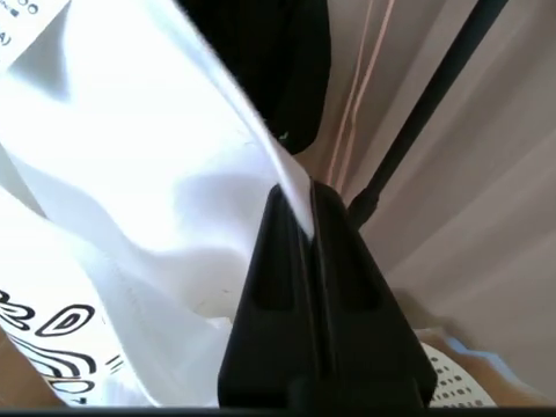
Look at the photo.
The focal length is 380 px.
**Work out how far the surface at 229,48 is from the camera's viewpoint. [metres]**
0.524 m from the camera.

**Find the real distance, not the image one, between the surface at 229,48 and the surface at 343,46. [metres]**
Close to 0.294 m.

**What is the direct line distance between the surface at 445,211 and the surface at 473,265, in metres?**
Around 0.211 m.

**Checking: how far is the surface at 476,194 from my camera right now, in metres?**
About 0.814 m.

